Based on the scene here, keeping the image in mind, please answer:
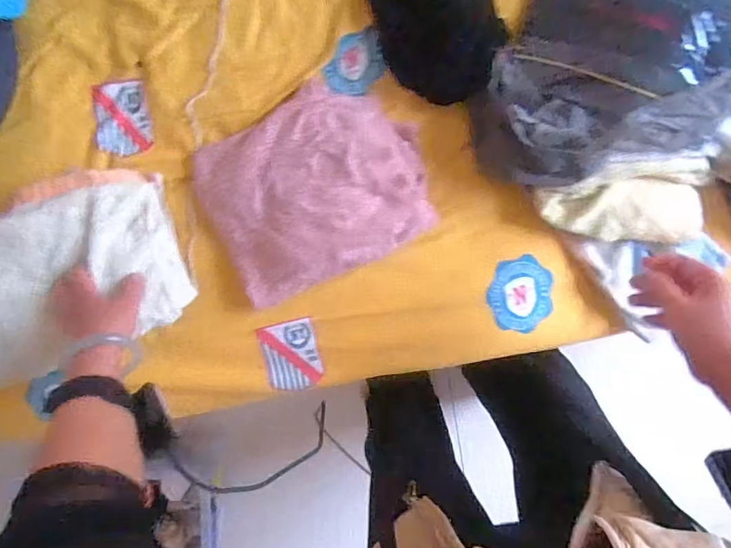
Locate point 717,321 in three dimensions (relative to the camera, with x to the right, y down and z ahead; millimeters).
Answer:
(274, 37, 381)

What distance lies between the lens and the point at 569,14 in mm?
521

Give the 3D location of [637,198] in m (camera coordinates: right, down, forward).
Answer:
(0.301, -0.084, 0.541)

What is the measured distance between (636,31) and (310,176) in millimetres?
365

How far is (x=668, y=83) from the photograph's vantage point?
1.557ft

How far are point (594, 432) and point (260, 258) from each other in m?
0.475

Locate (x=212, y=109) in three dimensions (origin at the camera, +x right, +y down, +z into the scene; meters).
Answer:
(-0.185, -0.198, 0.579)

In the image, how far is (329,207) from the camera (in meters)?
0.538

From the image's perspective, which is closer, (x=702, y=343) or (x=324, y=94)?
(x=702, y=343)

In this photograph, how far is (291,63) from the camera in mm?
573

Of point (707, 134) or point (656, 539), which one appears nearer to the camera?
point (656, 539)

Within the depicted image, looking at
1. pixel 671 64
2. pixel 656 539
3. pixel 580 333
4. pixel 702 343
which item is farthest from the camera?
pixel 580 333

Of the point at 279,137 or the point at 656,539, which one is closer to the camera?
the point at 656,539

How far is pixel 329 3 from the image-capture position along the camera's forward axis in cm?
55.9

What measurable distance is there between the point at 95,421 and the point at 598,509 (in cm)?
40.0

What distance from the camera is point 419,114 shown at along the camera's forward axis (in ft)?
1.885

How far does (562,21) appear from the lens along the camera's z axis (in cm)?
52.4

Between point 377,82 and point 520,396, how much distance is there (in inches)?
19.72

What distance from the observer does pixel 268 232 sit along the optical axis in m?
0.556

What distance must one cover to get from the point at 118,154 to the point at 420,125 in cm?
36.9

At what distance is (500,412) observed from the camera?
2.724 ft

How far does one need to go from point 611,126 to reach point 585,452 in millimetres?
391

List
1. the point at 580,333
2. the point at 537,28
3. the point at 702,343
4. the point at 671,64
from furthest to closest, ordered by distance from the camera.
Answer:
the point at 580,333 → the point at 537,28 → the point at 671,64 → the point at 702,343
